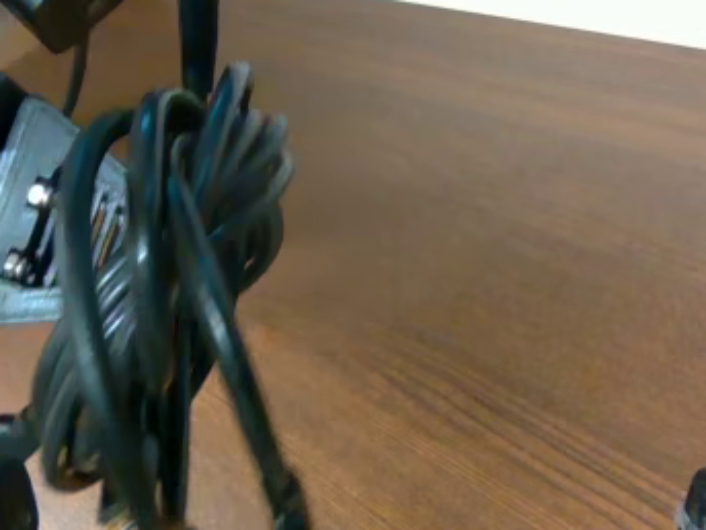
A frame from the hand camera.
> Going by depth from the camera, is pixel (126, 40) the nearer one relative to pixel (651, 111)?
no
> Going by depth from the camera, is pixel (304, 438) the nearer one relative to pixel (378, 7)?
yes
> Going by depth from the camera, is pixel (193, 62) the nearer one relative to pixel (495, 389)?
yes
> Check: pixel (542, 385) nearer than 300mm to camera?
no
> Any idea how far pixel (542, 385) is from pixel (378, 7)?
Estimated: 526mm.
